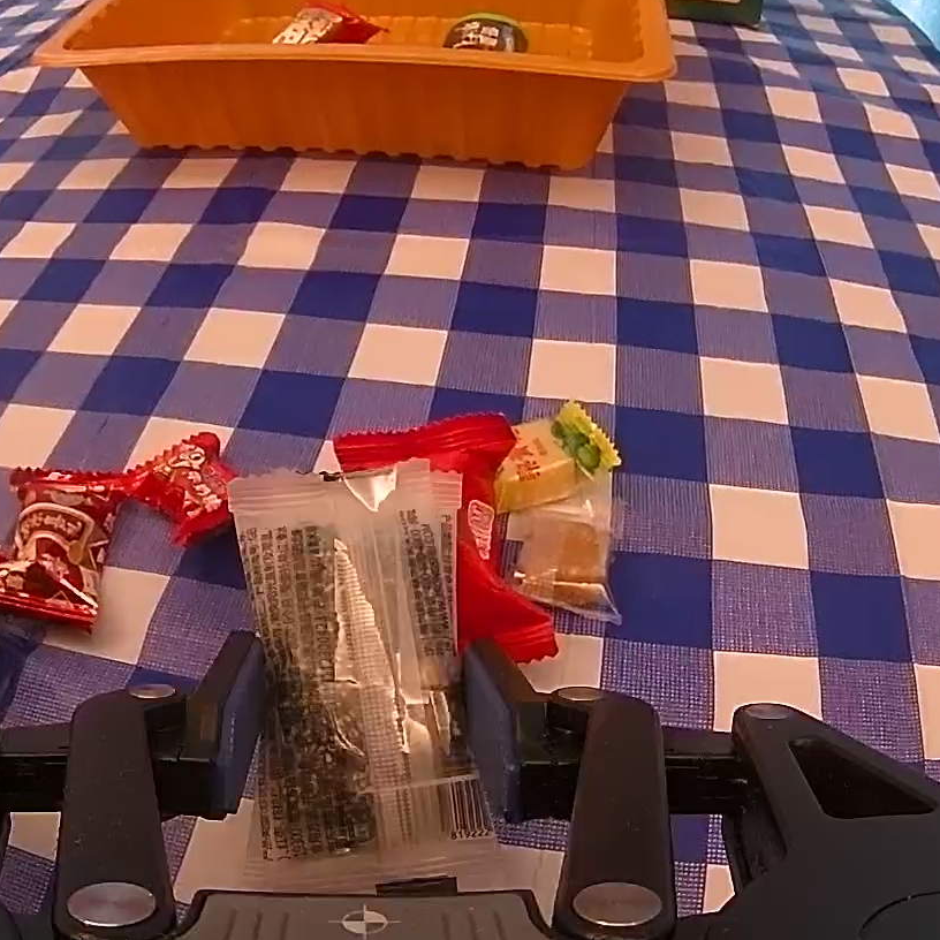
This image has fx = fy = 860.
1. In three-dimensional space, how far apart are the red candy near (x=182, y=480) and the red packet near (x=464, y=445)?
(A) 34 centimetres (B) 8 centimetres (C) 16 centimetres
(B) 8 centimetres
